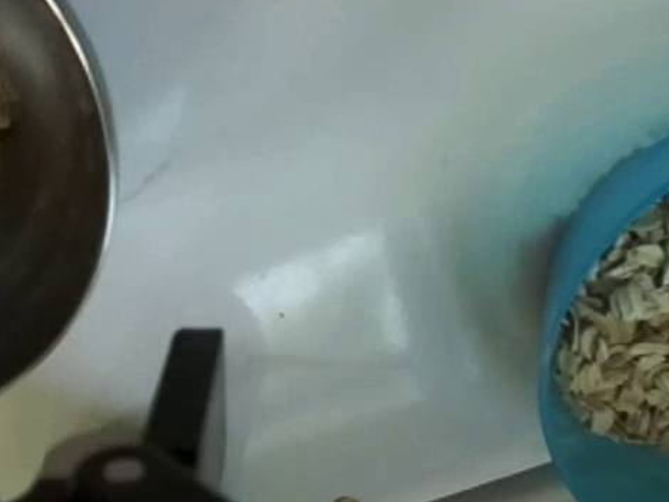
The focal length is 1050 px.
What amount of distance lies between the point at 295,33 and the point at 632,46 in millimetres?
84

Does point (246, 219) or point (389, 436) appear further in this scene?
point (389, 436)

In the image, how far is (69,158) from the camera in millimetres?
234

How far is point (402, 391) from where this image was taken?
0.300 metres

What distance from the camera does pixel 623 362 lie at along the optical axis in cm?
27.7

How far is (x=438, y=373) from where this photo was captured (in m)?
0.298

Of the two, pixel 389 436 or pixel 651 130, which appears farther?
pixel 389 436

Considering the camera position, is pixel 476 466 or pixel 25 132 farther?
pixel 476 466

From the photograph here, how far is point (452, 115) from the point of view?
0.269 m

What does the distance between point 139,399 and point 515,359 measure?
10.8 centimetres

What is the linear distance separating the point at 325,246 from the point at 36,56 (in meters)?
0.090

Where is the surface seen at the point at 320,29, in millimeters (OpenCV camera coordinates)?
(-3, -55, 260)

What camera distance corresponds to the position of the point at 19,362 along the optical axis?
0.225 m

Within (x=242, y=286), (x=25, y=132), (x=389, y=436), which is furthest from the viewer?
(x=389, y=436)

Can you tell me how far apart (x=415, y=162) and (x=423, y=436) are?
84 mm

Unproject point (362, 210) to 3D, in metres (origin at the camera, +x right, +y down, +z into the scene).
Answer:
(0.007, -0.011, 0.278)

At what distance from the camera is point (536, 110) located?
0.884ft

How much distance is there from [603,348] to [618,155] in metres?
0.050

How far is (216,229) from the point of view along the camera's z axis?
279 millimetres

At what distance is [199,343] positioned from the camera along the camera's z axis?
0.148 meters

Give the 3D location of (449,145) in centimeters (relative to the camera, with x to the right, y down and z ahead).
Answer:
(3.0, -2.7, 27.2)

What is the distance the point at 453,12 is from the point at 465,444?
12.6cm

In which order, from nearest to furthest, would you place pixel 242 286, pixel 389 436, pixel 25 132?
pixel 25 132 → pixel 242 286 → pixel 389 436
